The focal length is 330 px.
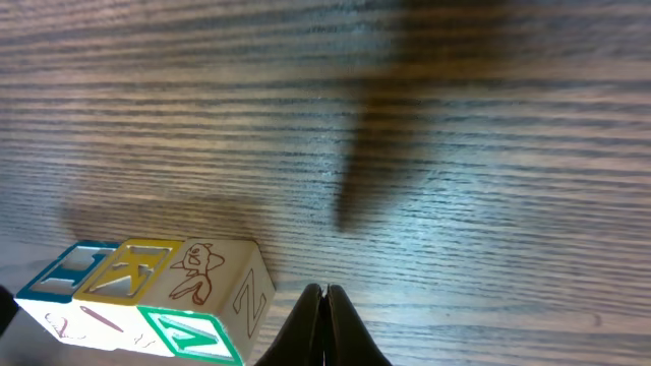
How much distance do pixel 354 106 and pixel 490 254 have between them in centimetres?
6.0

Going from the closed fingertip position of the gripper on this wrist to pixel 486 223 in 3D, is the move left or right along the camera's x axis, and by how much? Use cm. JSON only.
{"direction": "right", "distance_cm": 4.6}

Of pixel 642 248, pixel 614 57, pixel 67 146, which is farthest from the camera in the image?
pixel 67 146

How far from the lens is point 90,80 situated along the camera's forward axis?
3.70 inches

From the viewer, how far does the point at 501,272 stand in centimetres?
10.0

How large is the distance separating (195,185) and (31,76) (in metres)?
0.057

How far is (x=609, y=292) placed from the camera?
0.095 m

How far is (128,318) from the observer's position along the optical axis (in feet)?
0.358

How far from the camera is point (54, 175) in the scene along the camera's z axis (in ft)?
0.403

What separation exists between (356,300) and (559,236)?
70 millimetres

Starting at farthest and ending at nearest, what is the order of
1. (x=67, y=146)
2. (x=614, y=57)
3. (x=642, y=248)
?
(x=67, y=146)
(x=642, y=248)
(x=614, y=57)

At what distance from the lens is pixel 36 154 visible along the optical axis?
118mm

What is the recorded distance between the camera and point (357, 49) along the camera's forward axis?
73 mm

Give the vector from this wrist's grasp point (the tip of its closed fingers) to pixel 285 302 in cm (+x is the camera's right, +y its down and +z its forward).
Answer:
(-1.5, 1.5, 4.1)

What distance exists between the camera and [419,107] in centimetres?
7.7

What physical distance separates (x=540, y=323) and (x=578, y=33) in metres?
0.092

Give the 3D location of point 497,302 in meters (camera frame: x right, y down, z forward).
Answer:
(0.058, 0.040, 0.108)

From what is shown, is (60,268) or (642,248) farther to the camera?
(60,268)

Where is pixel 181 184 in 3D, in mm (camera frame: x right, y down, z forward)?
(-47, 1, 110)

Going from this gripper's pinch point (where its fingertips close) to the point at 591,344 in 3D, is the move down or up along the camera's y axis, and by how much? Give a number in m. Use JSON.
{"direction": "down", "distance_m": 0.019}

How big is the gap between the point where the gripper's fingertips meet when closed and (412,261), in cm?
3.3

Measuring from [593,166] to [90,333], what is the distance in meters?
0.169

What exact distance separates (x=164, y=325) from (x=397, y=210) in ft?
0.271

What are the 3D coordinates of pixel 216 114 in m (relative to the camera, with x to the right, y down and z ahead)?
(-0.029, -0.019, 0.091)

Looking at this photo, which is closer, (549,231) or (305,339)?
(305,339)

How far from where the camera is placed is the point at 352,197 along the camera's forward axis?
3.81 inches

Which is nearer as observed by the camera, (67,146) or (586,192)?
(586,192)
